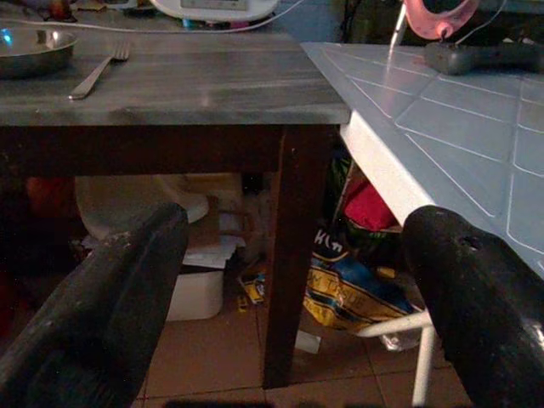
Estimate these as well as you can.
Of the surface at 257,257 and the surface at 258,365, the shallower in depth is the surface at 258,365.
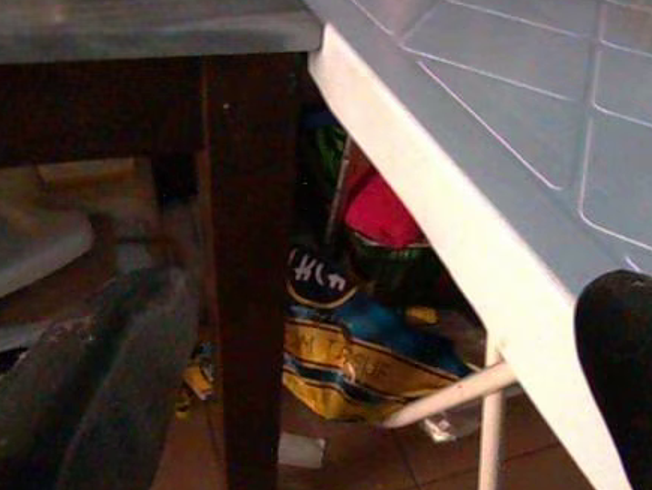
Of the surface at 11,23 and the surface at 267,156, the shallower in depth is the surface at 11,23.
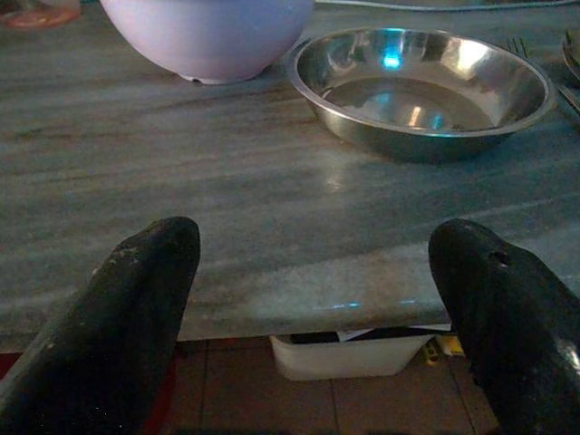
Of the surface at 504,246 and the surface at 386,224, the shallower in depth is the surface at 504,246.
